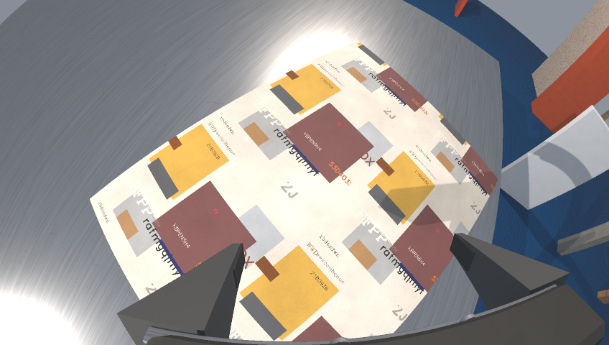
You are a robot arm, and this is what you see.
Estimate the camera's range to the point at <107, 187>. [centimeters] The camera is 15.7 cm from the point at <107, 187>.
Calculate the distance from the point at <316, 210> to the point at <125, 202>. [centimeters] That's roughly 13.7 cm.
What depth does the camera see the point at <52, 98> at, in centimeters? I'd say 17.8 cm.
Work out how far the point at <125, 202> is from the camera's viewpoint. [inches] Maybe 6.1 in.
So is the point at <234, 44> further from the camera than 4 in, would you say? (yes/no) yes
